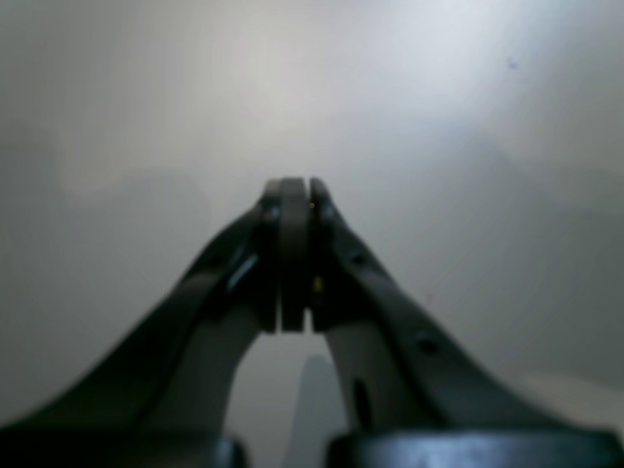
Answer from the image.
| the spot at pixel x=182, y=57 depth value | 21.5 centimeters |
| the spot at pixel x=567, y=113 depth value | 19.8 centimeters |
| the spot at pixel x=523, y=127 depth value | 19.7 centimeters |
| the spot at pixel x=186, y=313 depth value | 6.6 centimeters |
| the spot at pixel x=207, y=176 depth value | 19.7 centimeters |
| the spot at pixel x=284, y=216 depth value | 10.1 centimeters |
